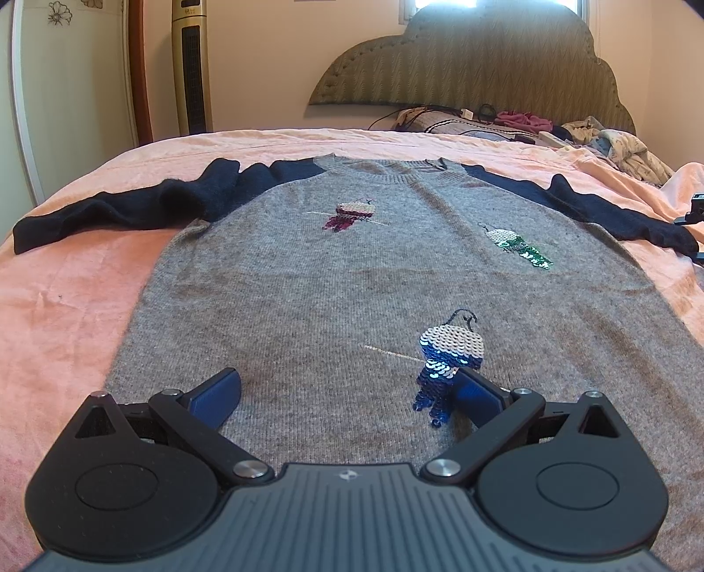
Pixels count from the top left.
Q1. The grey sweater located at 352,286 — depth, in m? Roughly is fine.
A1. I'd say 0.20 metres.

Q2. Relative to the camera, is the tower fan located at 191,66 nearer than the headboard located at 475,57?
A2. yes

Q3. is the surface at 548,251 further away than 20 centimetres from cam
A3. yes

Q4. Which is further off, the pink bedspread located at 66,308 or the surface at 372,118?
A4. The surface at 372,118 is further away.

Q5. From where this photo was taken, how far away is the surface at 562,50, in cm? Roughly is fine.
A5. Roughly 103 centimetres from the viewpoint.

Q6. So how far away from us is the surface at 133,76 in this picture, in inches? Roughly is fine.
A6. The camera is 37 inches from the surface at 133,76.

